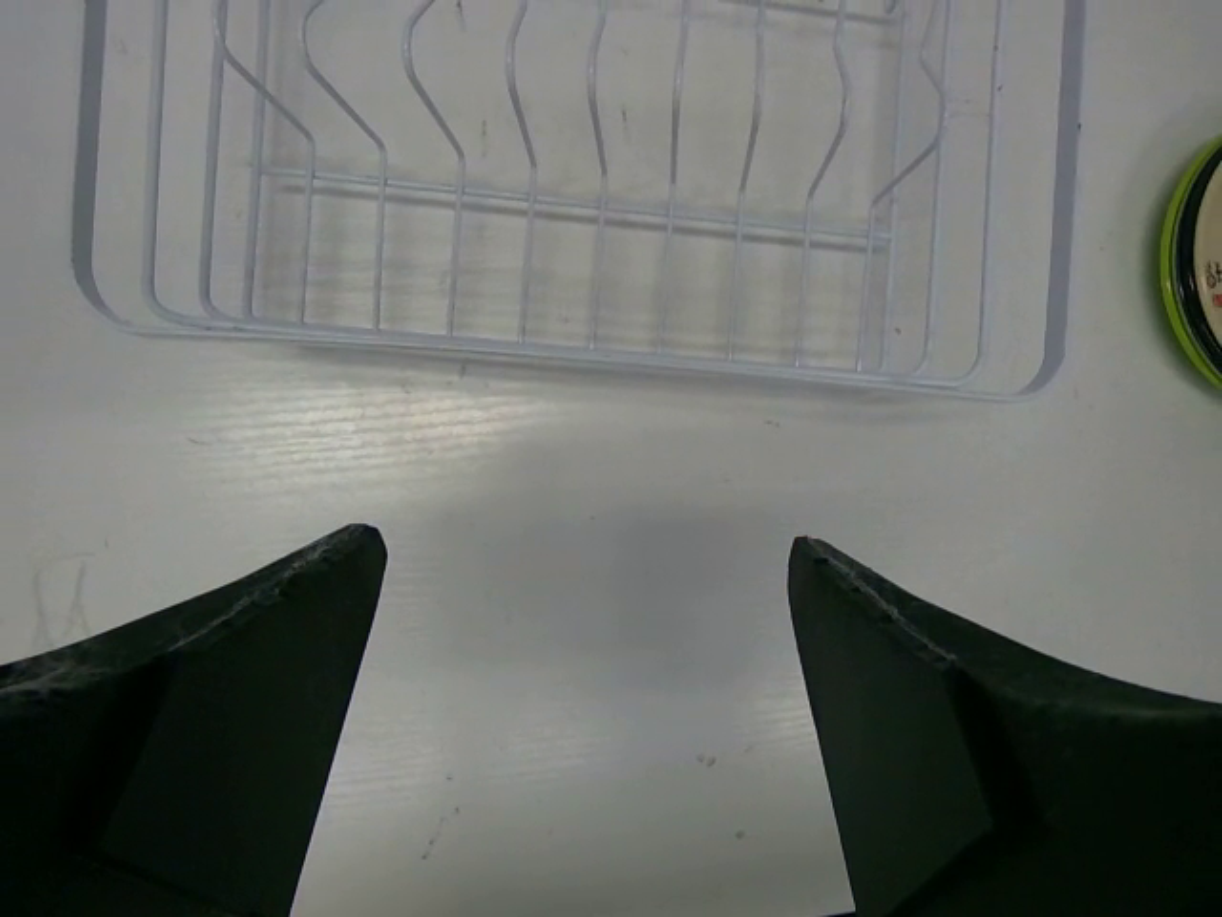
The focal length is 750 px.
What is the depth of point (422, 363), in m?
0.327
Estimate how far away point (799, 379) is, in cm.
34.6
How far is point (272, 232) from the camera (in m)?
0.318
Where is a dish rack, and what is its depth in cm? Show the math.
Pixel: (799, 191)
Edge pixels: (79, 148), (1072, 201)
Apparent size = sqrt((1072 - 79)^2 + (201 - 148)^2) = 994 px
Actual size: about 45.1 cm
Depth = focal length * actual size / apparent size = 750 * 45.1 / 994 = 34.0 cm
